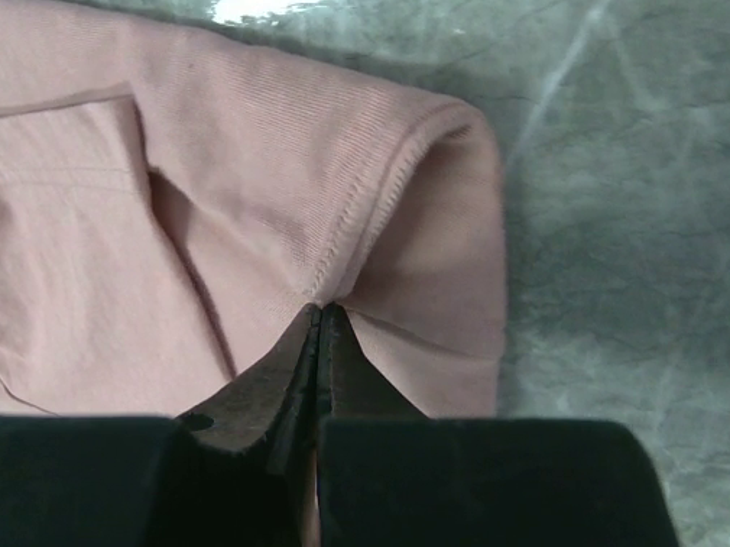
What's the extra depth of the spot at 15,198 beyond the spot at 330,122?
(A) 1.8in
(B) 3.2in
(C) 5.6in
(B) 3.2in
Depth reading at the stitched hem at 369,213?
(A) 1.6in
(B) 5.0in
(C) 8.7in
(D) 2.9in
(B) 5.0in
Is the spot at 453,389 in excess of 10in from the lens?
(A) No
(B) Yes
(A) No
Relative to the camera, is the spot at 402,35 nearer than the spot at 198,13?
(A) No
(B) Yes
(B) Yes
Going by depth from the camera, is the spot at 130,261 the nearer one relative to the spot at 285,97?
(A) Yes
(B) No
(B) No
